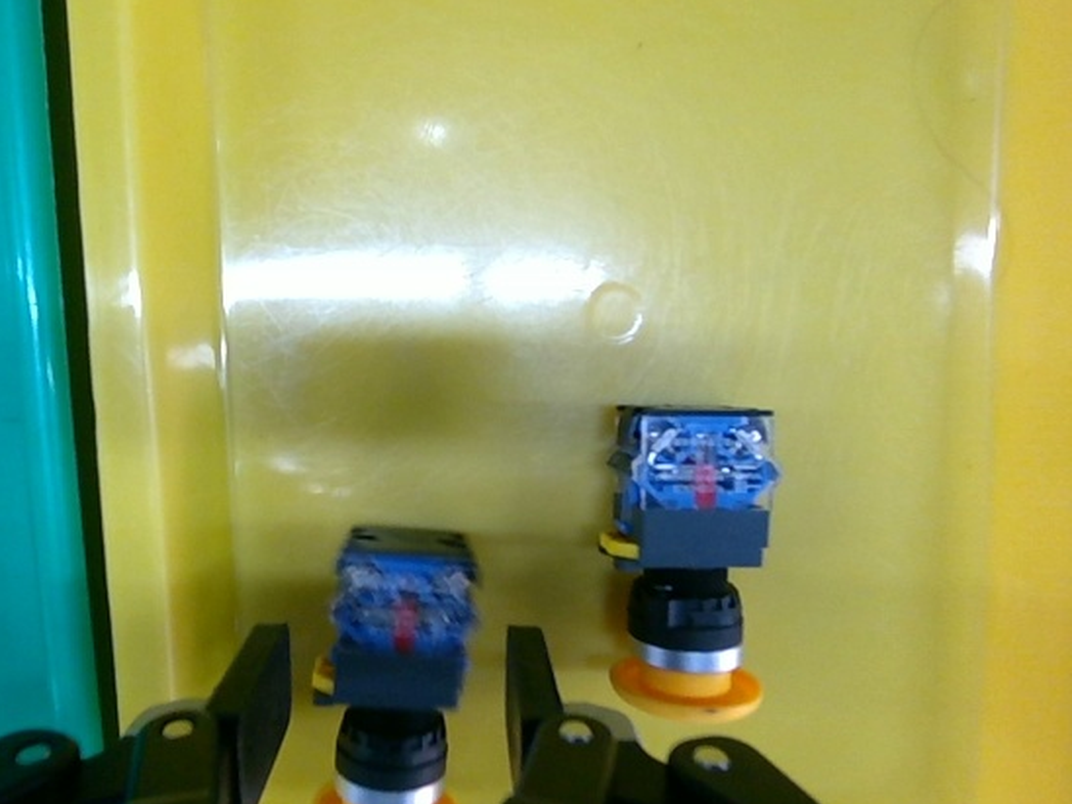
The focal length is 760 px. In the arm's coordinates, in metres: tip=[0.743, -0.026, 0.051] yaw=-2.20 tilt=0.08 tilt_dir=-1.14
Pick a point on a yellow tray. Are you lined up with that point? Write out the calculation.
Yellow tray: at (439, 194)
Going straight down, the gripper lands at: (402, 645)
Offset right in the picture ≈ 0.012 m
Offset up in the picture ≈ 0.111 m
Picture right, in the arm's axes = (cos(yaw), sin(yaw)) = (cos(-2.20), sin(-2.20)) = (-0.589, -0.808)
Picture up, in the arm's axes = (-sin(yaw), cos(yaw)) = (0.808, -0.589)
Move = offset right × picture right + offset up × picture up = 0.012 × (-0.589, -0.808) + 0.111 × (0.808, -0.589) = (0.083, -0.075) m
New position = tip + move = (0.743, -0.026) + (0.083, -0.075) = (0.826, -0.101) m
Distance to move = √(0.083² + (-0.075)²) = 0.112 m
Lined up (within 0.02 m)? 0.112 ≥ 0.02, so no
